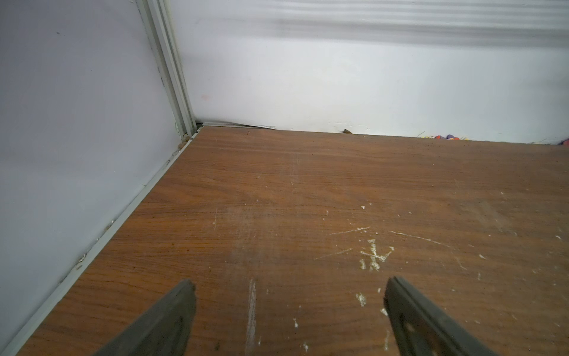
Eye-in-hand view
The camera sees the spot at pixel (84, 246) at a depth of 27 cm.
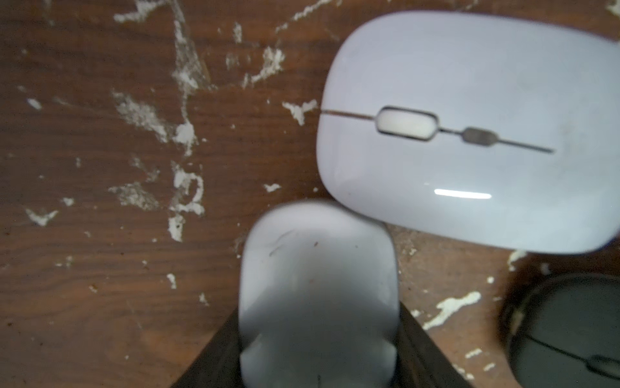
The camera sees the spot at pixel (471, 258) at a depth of 9 cm.
